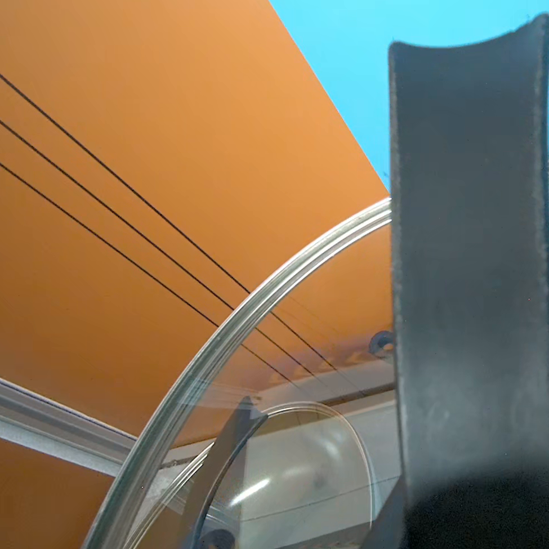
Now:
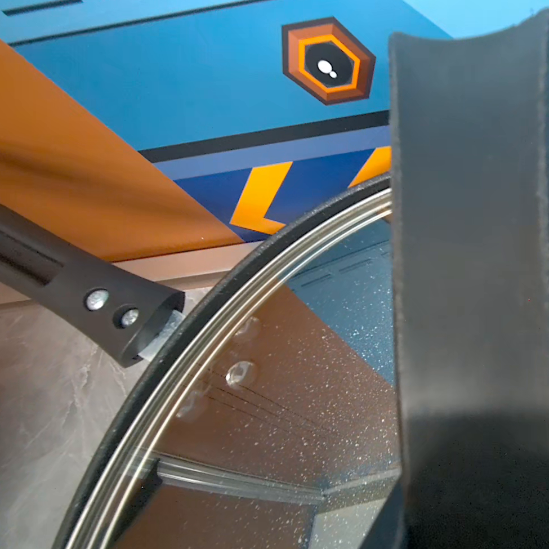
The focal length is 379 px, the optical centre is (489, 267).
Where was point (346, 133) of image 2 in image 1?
out of view
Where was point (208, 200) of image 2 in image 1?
hidden
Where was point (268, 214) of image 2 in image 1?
hidden
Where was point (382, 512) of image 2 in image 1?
on the gripper
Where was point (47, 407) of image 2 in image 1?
hidden
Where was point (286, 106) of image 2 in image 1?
hidden
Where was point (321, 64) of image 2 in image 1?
out of view
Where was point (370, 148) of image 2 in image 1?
out of view
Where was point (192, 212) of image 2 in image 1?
hidden
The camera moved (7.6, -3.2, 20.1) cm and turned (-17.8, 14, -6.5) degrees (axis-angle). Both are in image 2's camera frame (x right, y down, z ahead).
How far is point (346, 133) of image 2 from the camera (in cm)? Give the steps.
In image 1: out of view, so can't triangulate
Depth: about 23.4 cm
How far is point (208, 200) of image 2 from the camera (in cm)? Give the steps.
In image 1: hidden, so can't triangulate
Depth: about 27.1 cm
